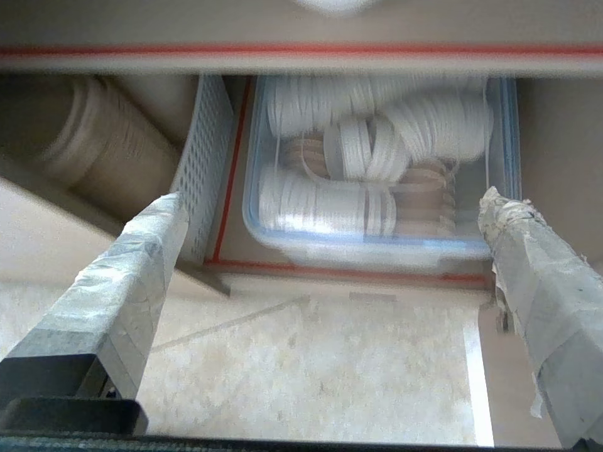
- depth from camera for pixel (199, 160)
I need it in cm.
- approx. 58.6 cm
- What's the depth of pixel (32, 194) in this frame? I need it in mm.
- approx. 261 mm
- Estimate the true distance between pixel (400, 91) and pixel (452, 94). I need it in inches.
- approx. 2.5 in
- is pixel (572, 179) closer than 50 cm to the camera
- yes
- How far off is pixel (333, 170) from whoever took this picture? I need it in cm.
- approx. 49.0 cm
